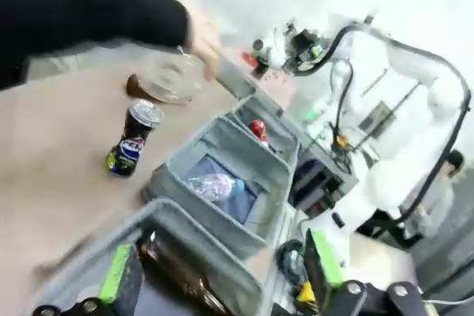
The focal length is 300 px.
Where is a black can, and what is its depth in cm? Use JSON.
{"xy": [144, 115], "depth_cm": 45.1}
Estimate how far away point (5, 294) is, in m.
0.276
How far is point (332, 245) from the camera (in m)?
0.921
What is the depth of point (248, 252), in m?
0.476
